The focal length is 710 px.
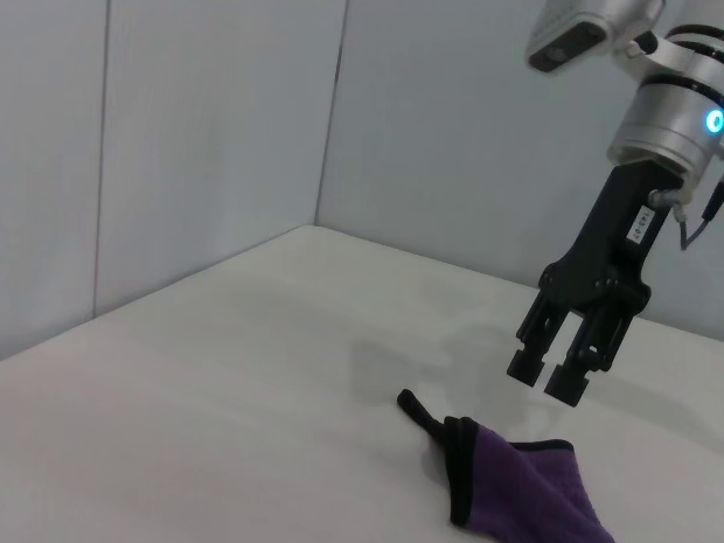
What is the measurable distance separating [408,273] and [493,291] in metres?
0.098

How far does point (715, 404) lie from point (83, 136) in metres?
0.568

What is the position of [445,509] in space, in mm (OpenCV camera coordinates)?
(50, 143, 429)

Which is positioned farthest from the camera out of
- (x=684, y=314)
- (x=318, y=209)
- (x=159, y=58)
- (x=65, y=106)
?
(x=318, y=209)

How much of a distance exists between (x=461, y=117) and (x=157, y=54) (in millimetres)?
379

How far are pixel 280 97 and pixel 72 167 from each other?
286mm

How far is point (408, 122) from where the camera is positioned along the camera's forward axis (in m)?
0.840

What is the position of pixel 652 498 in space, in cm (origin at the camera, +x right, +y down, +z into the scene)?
(19.4, 15.2, 48.3)

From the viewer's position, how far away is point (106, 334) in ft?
1.811

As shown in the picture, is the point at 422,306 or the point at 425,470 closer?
the point at 425,470

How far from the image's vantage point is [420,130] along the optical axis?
2.750ft

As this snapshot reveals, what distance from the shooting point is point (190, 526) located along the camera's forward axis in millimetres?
378

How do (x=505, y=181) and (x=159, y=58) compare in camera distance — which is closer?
(x=159, y=58)

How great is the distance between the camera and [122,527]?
36.8cm

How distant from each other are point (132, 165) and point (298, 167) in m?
0.288

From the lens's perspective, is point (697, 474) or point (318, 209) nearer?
point (697, 474)

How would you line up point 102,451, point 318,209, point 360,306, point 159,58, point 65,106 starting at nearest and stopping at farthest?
point 102,451
point 65,106
point 159,58
point 360,306
point 318,209

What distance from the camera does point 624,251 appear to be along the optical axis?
0.438 metres

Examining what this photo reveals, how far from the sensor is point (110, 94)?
0.523 metres

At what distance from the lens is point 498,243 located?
2.772ft

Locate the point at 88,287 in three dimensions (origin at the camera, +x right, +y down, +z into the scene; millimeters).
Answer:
(-217, 13, 564)

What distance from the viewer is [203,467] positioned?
1.390ft

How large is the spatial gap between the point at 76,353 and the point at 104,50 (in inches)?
8.57
